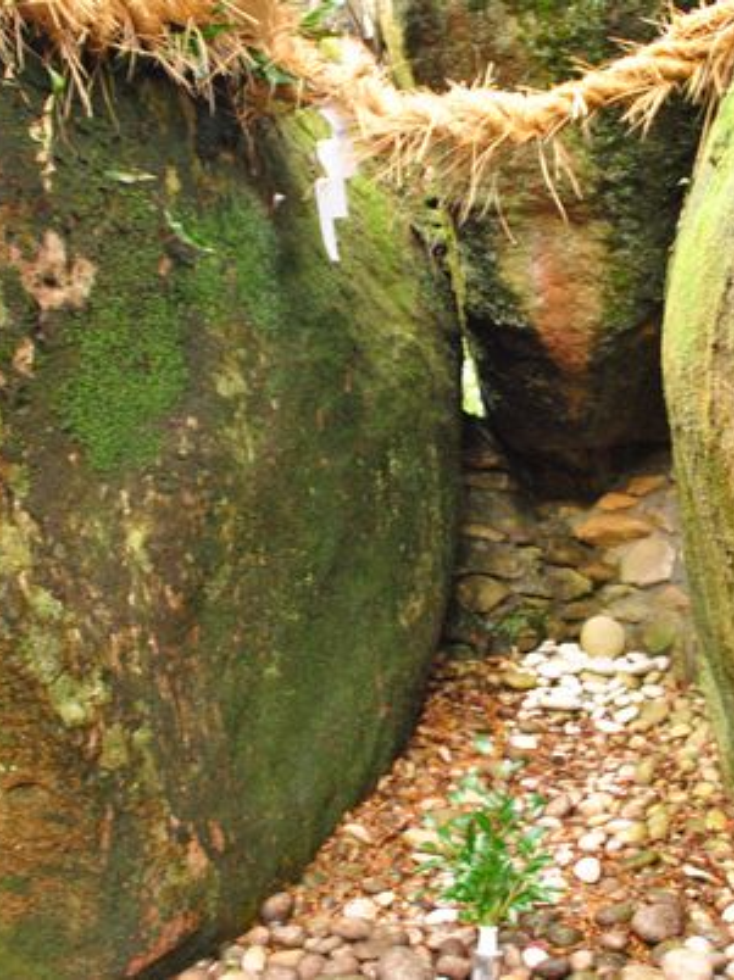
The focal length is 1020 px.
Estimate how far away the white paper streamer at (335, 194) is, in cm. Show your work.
Endpoints: (337, 111), (333, 263)
True size ≈ 34.8 cm
Size in the image = √((337 − 333)² + (263 − 111)²) = 152 px
Depth = focal length × true size ÷ size in the image = 1020 × 34.8 ÷ 152 = 233.5 cm
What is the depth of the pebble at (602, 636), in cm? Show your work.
Endpoints: (578, 636), (626, 636)
True size ≈ 14.8 cm
Size in the image = 626 − 578 = 48 px
Depth = focal length × true size ÷ size in the image = 1020 × 14.8 ÷ 48 = 314.5 cm
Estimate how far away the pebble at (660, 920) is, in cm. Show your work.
Endpoints: (629, 923), (685, 923)
True size ≈ 10.3 cm
Size in the image = 685 − 629 = 56 px
Depth = focal length × true size ÷ size in the image = 1020 × 10.3 ÷ 56 = 187.6 cm
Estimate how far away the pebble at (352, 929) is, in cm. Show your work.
Endpoints: (331, 927), (372, 932)
True size ≈ 8.0 cm
Size in the image = √((372 − 331)² + (932 − 927)²) = 41 px
Depth = focal length × true size ÷ size in the image = 1020 × 8.0 ÷ 41 = 199.0 cm
